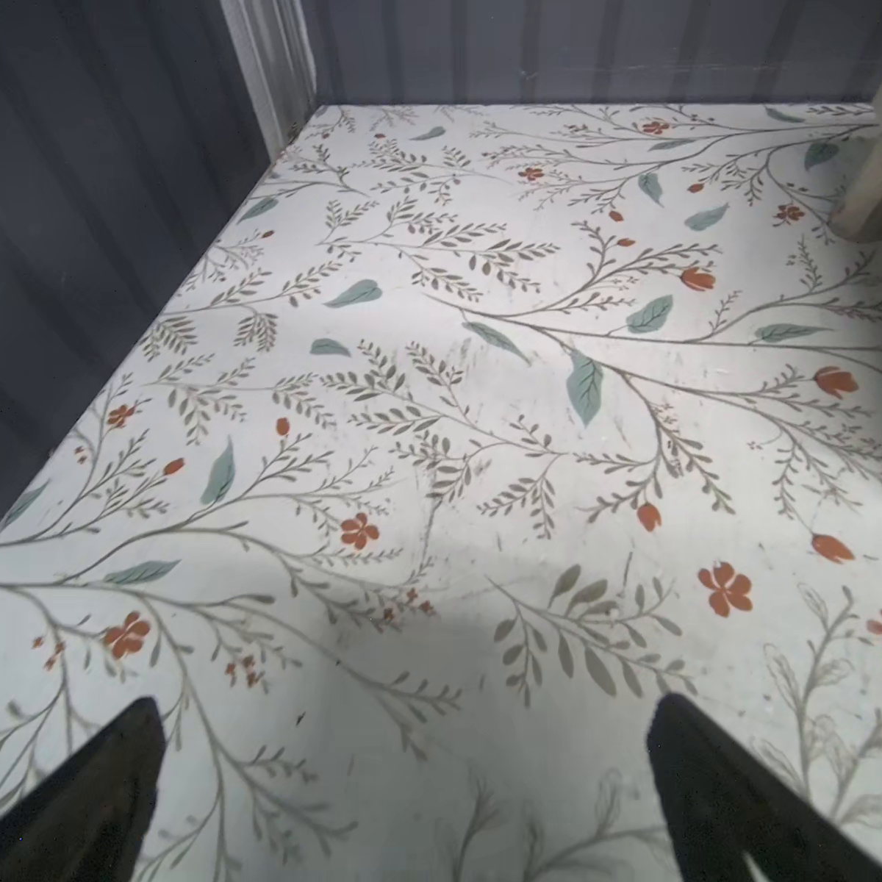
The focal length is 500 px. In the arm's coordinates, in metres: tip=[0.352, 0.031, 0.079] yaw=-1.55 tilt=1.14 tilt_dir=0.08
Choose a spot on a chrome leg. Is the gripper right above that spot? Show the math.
Chrome leg: pixel (873, 200)
Spot straight below the gripper: (431, 774)
Error right in the picture ~ 0.218 m
Error up in the picture ~ 0.205 m
Picture right, in the arm's axes = (cos(yaw), sin(yaw)) = (cos(-1.55), sin(-1.55)) = (0.021, -1.000)
Picture up, in the arm's axes = (-sin(yaw), cos(yaw)) = (1.000, 0.021)
Move = error right * picture right + error up * picture up = 0.218 * (0.021, -1.000) + 0.205 * (1.000, 0.021) = (0.210, -0.214) m
Target = tip + move = (0.352, 0.031) + (0.210, -0.214) = (0.562, -0.183) m
Length of the move = sqrt(0.210**2 + (-0.214)**2) = 0.300 m
Lined up (within 0.02 m)? 0.300 >= 0.02, so no
